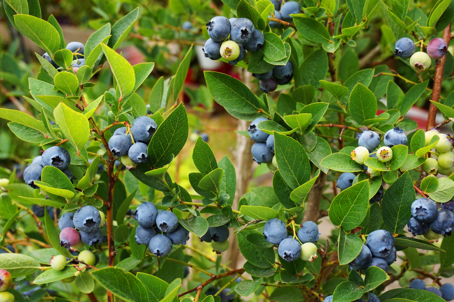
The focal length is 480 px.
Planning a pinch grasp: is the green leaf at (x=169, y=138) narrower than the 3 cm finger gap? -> yes
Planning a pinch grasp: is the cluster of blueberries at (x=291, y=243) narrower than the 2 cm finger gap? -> no
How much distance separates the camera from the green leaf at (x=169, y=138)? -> about 30.2 cm
